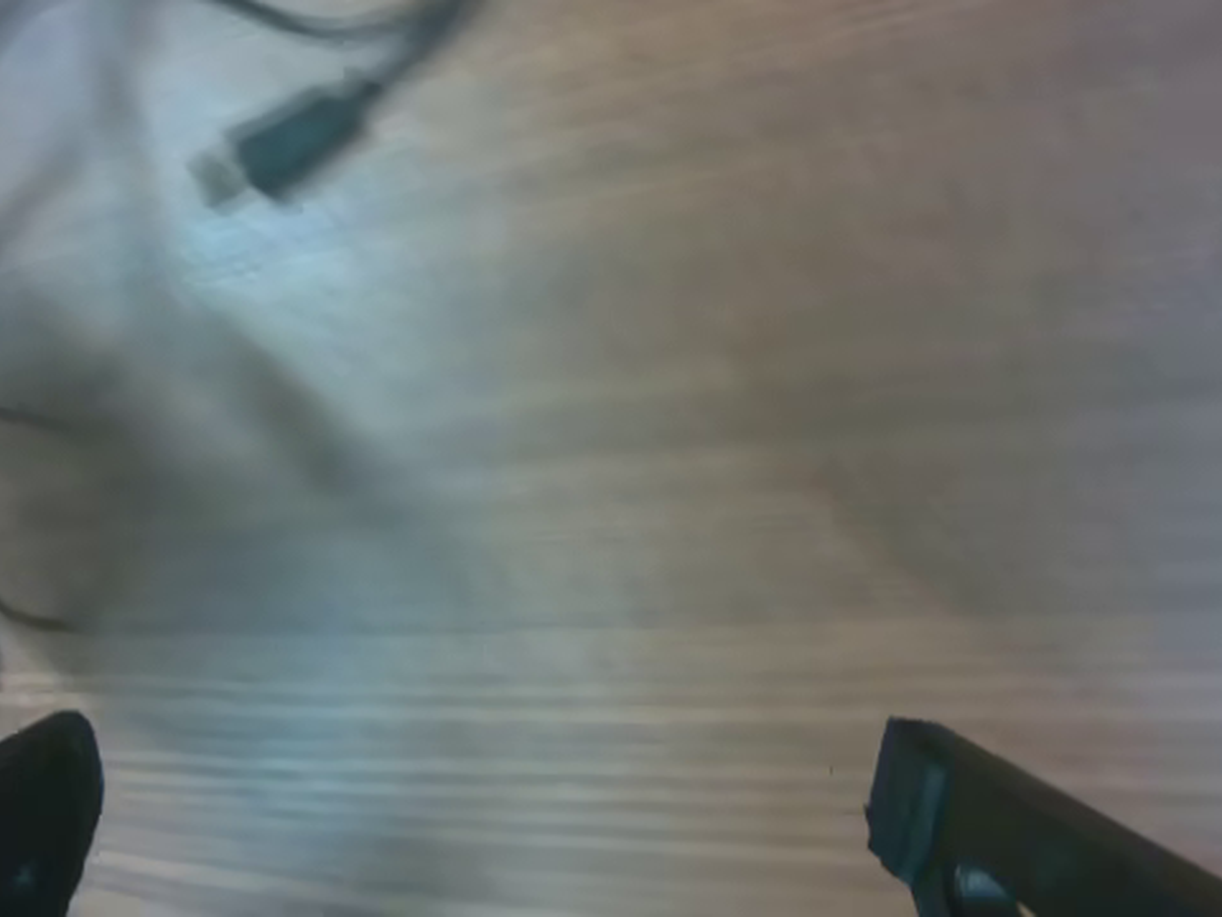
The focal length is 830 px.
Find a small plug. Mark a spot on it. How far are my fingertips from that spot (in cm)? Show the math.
Where the fingertips would meet: pixel (497, 759), depth ≈ 9.5 cm
Small plug: pixel (278, 151), depth ≈ 20.6 cm
Forward = object depth - fingertip depth = 20.6 - 9.5 = 11.1 cm
Right of the fingertips ≈ -5.5 cm
Down from the fingertips ≈ -11.1 cm
Total distance = √(forward² + right² + down²) = √(11.1² + (-5.5)² + (-11.1)²) = 16.6 cm
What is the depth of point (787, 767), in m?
0.213
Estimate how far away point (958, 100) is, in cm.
16.1
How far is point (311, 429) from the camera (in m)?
0.227
